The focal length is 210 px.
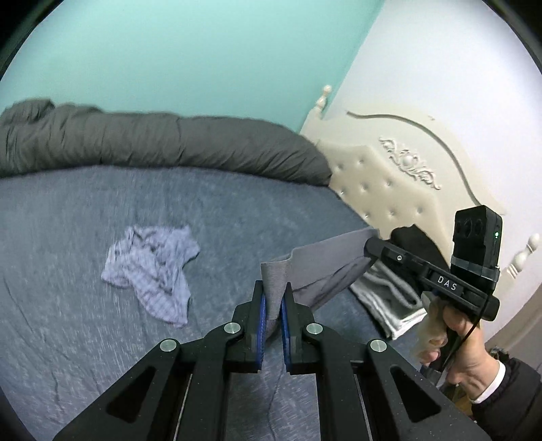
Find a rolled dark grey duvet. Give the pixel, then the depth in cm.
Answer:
[152,142], 61.4 cm

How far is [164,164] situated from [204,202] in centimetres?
23.4

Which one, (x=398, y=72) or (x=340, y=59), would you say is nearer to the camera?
(x=398, y=72)

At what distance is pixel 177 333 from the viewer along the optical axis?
1.092ft

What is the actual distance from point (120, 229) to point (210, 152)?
0.450 m

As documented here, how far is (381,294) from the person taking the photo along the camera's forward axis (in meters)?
0.489

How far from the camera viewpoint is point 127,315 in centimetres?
30.5

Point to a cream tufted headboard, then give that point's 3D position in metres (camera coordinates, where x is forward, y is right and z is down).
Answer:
(390,183), at (0.823, 0.530, -0.226)

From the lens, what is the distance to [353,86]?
39.74 inches

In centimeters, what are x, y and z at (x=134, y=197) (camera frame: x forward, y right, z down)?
(52.8, -40.2, -10.9)

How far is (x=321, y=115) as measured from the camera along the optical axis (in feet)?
3.906

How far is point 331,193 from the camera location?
3.501 ft

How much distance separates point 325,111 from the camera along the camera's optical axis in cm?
120.4

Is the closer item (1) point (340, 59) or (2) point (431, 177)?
(2) point (431, 177)

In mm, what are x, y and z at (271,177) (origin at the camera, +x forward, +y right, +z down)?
(938, 0, -258)

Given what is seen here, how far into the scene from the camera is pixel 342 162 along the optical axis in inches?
40.62

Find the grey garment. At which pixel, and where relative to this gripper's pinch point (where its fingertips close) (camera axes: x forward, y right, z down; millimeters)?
[325,268], offset (21, 40, -10)

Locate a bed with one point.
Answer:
(68,339)

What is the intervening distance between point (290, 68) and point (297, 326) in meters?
1.221

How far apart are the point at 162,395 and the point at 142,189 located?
0.665 metres

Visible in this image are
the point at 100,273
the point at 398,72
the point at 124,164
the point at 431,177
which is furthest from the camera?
the point at 398,72
